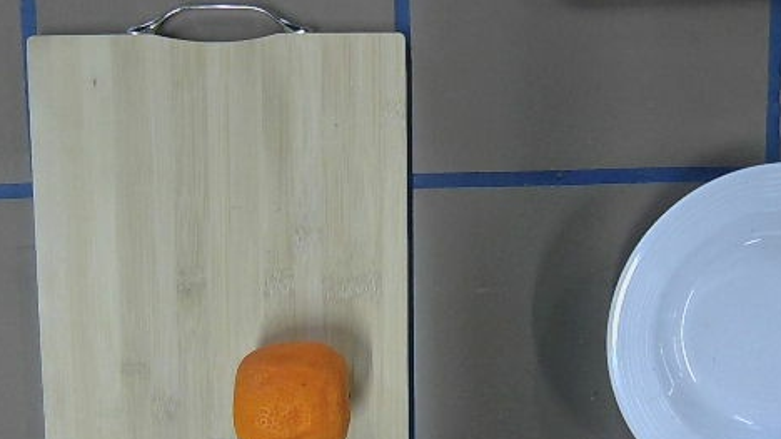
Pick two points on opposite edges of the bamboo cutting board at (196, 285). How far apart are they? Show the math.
Actual size ≈ 24.7 cm
Edge pixels: (39, 287), (406, 284)
Size in the image = √((406 − 39)² + (287 − 284)²) = 367 px
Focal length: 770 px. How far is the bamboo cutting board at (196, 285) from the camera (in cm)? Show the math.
Distance from the camera = focal length × actual size ÷ size in the image = 770 × 24.7 ÷ 367 = 51.8 cm
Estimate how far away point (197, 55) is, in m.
0.502
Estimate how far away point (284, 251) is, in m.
0.514
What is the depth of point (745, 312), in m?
0.518
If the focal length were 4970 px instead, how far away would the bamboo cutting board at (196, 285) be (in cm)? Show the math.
Distance from the camera = focal length × actual size ÷ size in the image = 4970 × 24.7 ÷ 367 = 334.5 cm
